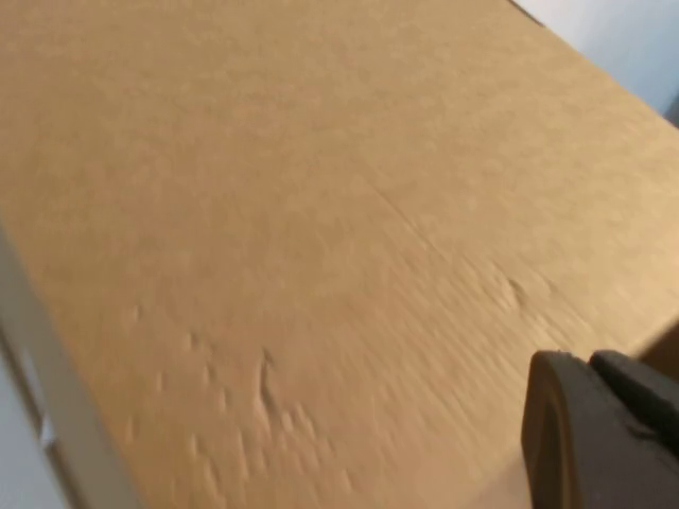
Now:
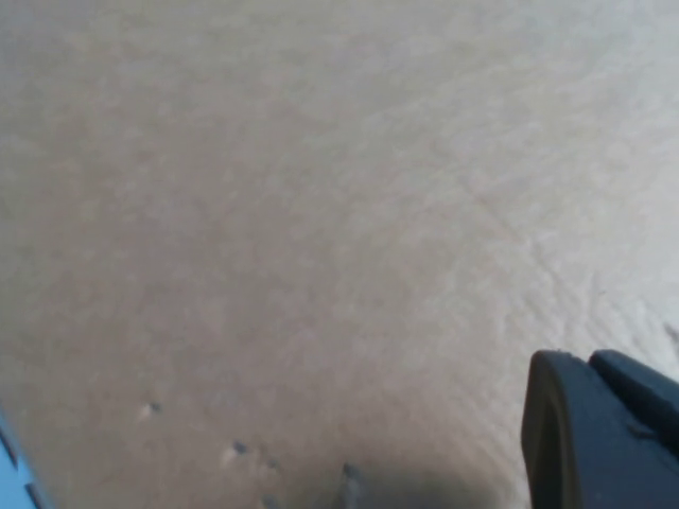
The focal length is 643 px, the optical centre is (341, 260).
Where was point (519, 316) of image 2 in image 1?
[398, 268]
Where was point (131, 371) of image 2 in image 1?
[126, 289]
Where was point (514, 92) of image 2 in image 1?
[417, 123]
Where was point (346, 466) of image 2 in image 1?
[265, 351]
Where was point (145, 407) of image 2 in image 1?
[135, 310]
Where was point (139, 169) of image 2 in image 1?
[139, 168]
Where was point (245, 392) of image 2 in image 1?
[201, 305]
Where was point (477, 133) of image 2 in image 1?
[385, 150]
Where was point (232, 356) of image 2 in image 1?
[194, 284]
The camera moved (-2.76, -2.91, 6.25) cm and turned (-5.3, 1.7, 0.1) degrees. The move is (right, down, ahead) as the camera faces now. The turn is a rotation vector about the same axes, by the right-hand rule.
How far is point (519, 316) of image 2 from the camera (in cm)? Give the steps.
In image 1: (398, 268)
Lens distortion: small
With the camera's turn undone = (398, 268) rotated by (5.3, -1.7, -0.1) degrees = (379, 208)
Parallax in x = 379 - 519 = -140 px
Pixels from centre = 379 - 341 = 38 px
Depth = (focal length * move right - pixels from centre * move ahead) / parallax = (643 * (-2.76) - 38 * 6.25) / (-140) = (-1774.68 - 237.5) / (-140) = -2012.18 / (-140) = 14.4 cm
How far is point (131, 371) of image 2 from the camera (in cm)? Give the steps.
In image 1: (126, 289)
Lens distortion: small
With the camera's turn undone = (126, 289) rotated by (5.3, -1.7, -0.1) degrees = (105, 230)
Parallax in y = 230 - 371 = -141 px
Pixels from centre = 230 - 260 = -30 px
Depth = (focal length * move down - pixels from centre * move ahead) / parallax = (643 * (-2.91) - (-30) * 6.25) / (-141) = (-1871.13 - (-187.5)) / (-141) = -1683.63 / (-141) = 11.9 cm
